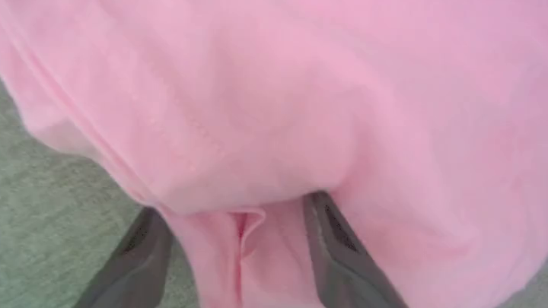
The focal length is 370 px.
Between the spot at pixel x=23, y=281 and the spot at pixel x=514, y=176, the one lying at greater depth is the spot at pixel x=514, y=176.
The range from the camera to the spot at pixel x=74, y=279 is 4.0 in.
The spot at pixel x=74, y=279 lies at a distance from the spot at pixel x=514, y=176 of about 5.8 in.
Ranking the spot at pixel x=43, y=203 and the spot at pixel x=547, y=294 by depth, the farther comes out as the spot at pixel x=547, y=294.
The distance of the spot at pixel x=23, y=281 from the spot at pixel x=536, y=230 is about 6.6 in.
